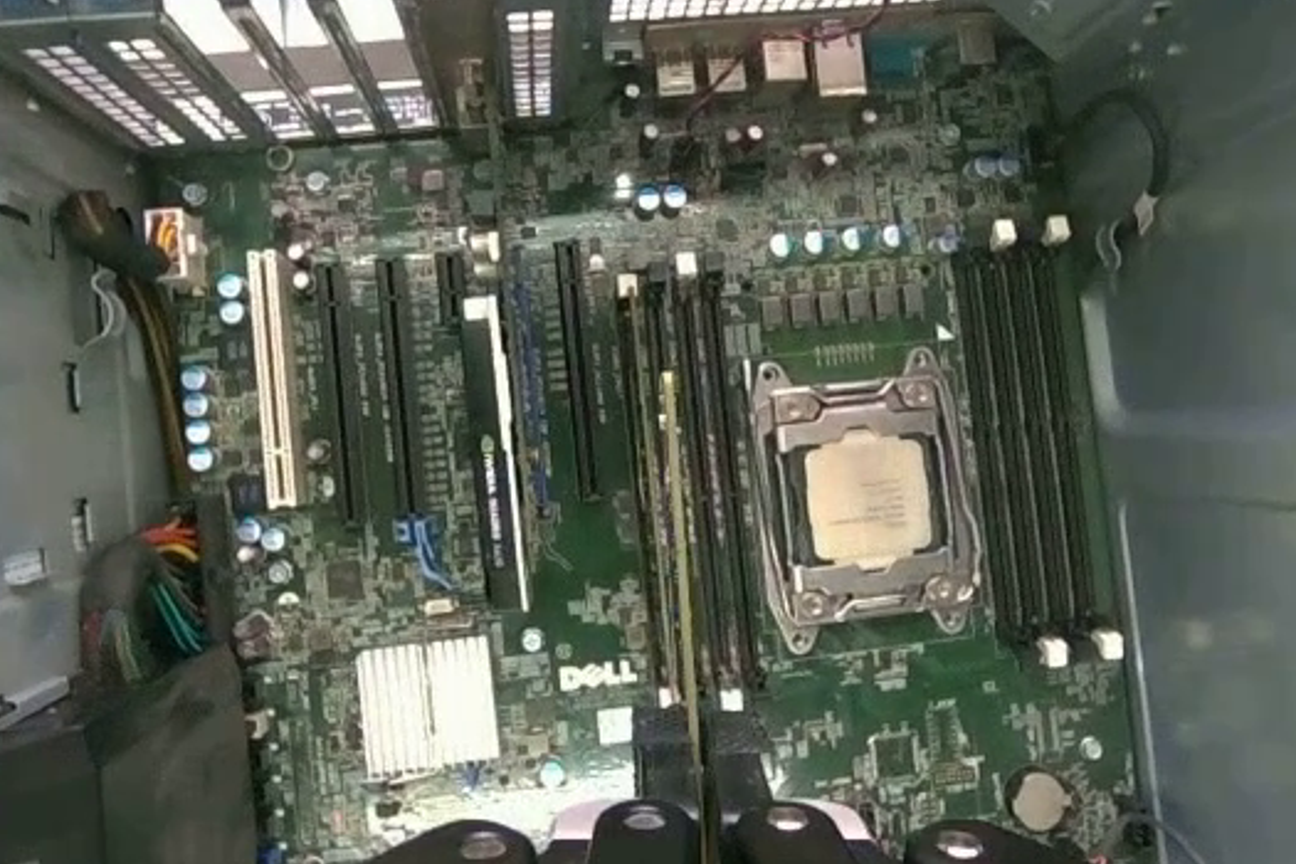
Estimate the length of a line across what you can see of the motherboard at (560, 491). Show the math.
Actual size ≈ 30.4 cm
Edge pixels: (238, 525), (1090, 436)
Size in the image = √((1090 - 238)² + (525 - 436)²) = 857 px
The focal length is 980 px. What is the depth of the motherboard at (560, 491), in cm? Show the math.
Depth = focal length × actual size / size in the image = 980 × 30.4 / 857 = 34.8 cm
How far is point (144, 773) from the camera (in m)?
0.237
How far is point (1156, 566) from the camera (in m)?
0.334
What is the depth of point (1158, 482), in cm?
32.8
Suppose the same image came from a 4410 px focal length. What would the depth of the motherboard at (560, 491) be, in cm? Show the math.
Depth = focal length × actual size / size in the image = 4410 × 30.4 / 857 = 156.4 cm
